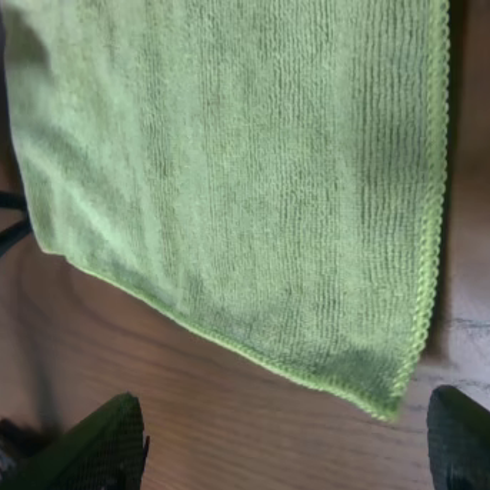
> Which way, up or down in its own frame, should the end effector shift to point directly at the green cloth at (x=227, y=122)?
up
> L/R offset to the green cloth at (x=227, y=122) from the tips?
left by 2 cm
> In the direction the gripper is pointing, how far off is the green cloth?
11 cm
